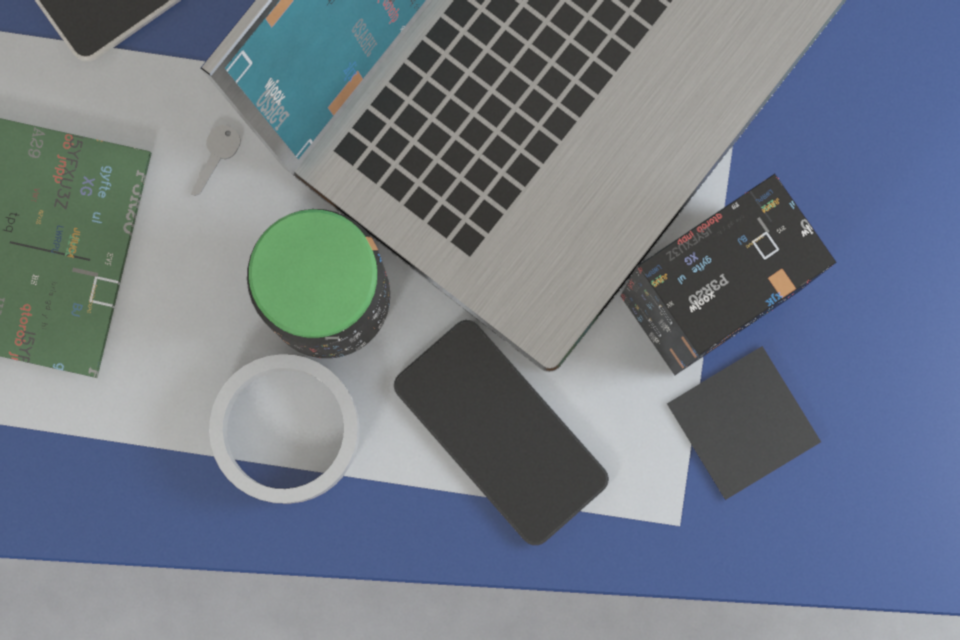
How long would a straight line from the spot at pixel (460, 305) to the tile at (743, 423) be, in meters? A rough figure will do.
around 0.2 m
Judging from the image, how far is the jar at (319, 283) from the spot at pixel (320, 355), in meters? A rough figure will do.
around 0.1 m
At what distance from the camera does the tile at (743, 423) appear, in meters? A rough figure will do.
around 1.4 m
